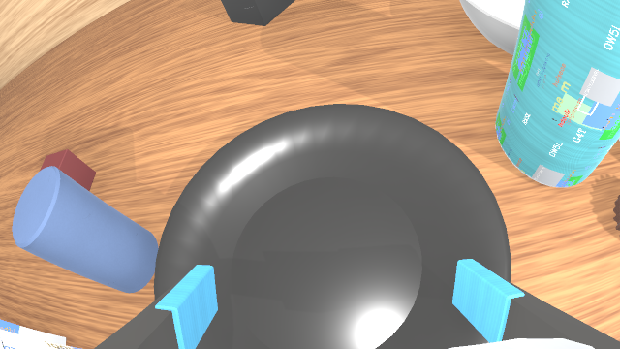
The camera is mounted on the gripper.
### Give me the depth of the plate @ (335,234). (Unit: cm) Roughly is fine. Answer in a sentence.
The estimated depth of the plate @ (335,234) from the camera is 15cm.

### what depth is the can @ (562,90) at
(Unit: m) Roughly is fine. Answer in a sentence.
Relative to the camera, the can @ (562,90) sits at a depth of 0.09m.

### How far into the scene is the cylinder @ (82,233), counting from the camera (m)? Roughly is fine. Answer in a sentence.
The camera is separated from the cylinder @ (82,233) by 0.12m.

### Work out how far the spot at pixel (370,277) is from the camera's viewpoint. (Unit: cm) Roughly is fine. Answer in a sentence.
The spot at pixel (370,277) sits 13cm from the camera.

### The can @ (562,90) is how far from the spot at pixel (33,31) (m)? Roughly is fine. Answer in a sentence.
The direct distance between the spot at pixel (33,31) and the can @ (562,90) works out to 0.88m.

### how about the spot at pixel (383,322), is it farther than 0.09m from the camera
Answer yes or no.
Yes

